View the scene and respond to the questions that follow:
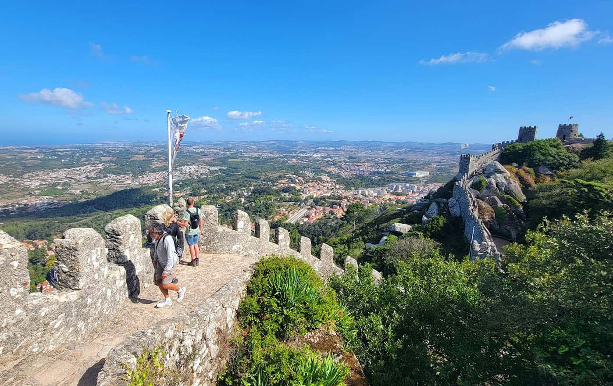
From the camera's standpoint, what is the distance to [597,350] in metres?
3.68

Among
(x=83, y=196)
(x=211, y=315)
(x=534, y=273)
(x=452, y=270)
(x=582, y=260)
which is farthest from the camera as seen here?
(x=83, y=196)

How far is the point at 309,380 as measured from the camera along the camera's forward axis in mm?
3578

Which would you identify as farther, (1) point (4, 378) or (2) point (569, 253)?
(2) point (569, 253)

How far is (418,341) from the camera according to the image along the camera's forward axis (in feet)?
20.0

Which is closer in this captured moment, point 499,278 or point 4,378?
point 4,378

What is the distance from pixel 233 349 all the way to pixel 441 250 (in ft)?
63.1

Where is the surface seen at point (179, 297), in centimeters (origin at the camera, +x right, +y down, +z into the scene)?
(-241, 199, 491)

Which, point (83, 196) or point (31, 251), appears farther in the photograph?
point (83, 196)

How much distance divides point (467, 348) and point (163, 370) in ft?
17.6

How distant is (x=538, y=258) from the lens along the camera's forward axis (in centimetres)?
670

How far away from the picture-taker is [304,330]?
4.90 m

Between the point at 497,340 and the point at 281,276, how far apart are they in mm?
4671

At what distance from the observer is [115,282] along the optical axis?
4414mm

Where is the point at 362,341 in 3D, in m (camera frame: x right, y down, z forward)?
(1.35, 3.59, 6.23)

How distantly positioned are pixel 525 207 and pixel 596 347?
22727 millimetres

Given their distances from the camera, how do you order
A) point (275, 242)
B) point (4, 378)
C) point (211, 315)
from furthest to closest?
point (275, 242) → point (211, 315) → point (4, 378)

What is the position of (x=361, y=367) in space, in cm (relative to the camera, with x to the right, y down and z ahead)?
(117, 371, 547)

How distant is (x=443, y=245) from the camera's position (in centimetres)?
2031

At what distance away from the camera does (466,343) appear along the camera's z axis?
17.0 feet

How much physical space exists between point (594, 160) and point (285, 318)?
3394 centimetres

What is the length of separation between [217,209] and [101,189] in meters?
65.1

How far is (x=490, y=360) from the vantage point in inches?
191
